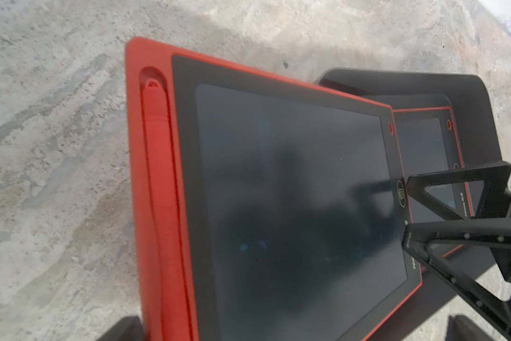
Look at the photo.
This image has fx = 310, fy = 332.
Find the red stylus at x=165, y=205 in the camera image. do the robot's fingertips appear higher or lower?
Lower
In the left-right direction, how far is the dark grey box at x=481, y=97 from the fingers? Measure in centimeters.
Right 20.9 cm
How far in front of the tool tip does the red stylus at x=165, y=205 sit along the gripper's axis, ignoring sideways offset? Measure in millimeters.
9 mm
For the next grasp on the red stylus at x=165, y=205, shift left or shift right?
Left
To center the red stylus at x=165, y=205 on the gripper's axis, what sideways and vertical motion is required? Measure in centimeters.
Left 3.7 cm / up 3.6 cm
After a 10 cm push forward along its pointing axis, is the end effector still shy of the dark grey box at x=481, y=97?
Yes
